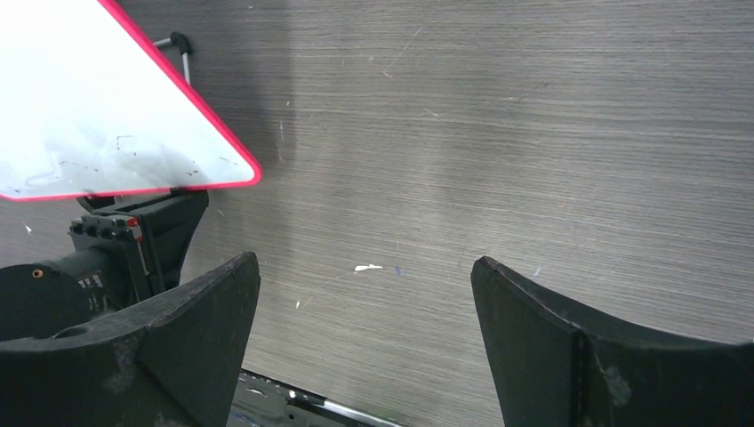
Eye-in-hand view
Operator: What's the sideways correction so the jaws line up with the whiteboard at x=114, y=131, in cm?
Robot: Looks like 20.1 cm to the left.
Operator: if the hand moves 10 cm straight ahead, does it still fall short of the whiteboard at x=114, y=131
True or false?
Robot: true
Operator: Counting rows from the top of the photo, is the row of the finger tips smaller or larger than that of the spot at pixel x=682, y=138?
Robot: The row number is larger for the finger tips.
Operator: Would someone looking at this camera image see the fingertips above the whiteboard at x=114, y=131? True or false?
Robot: False.
